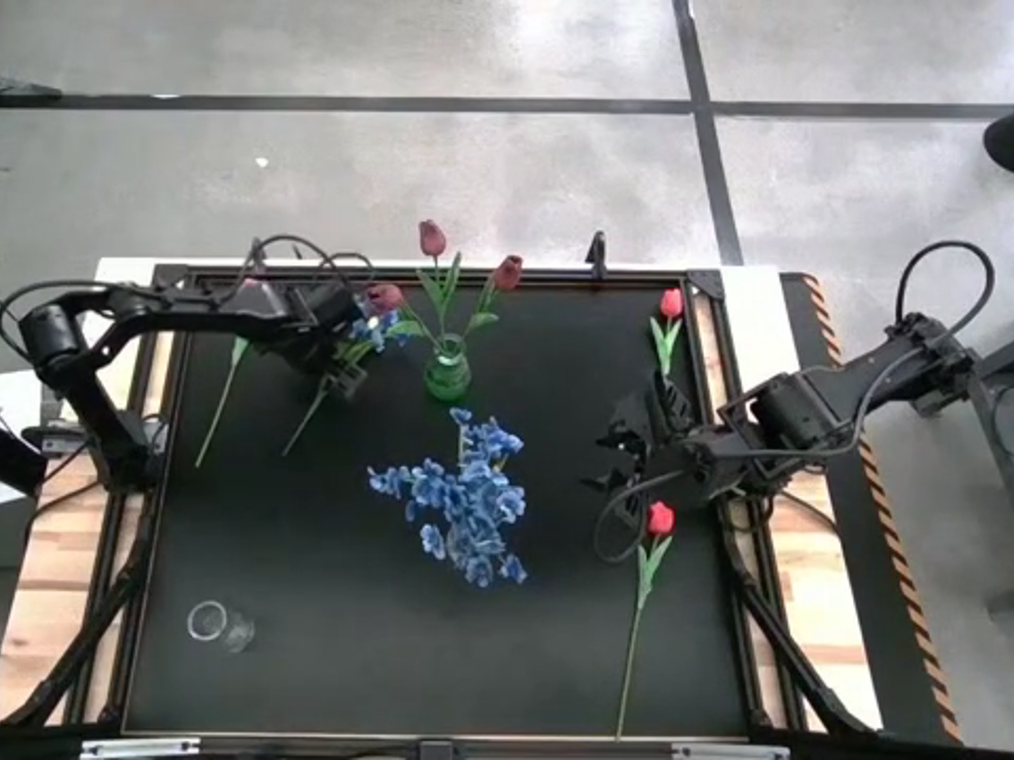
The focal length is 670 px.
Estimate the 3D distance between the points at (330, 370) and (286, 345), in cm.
11.1
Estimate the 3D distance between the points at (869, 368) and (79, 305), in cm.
80.2
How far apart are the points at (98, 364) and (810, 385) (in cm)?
69.7
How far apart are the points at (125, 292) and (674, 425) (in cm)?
59.6
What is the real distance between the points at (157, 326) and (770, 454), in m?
0.633
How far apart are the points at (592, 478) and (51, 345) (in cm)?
59.5
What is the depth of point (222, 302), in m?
0.806
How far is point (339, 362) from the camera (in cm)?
101.8
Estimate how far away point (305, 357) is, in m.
0.961
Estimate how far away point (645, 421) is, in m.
0.680
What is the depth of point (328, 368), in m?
1.011
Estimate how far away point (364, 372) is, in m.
0.994
